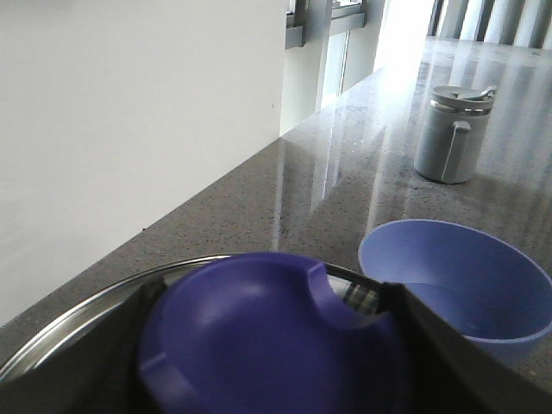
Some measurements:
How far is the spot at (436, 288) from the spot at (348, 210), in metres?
0.165 meters.
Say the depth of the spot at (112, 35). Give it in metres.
0.357 meters.
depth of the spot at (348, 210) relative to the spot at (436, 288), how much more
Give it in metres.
0.140 meters.
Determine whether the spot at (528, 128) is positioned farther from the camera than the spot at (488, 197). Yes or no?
Yes.
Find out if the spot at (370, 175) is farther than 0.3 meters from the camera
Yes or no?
Yes.
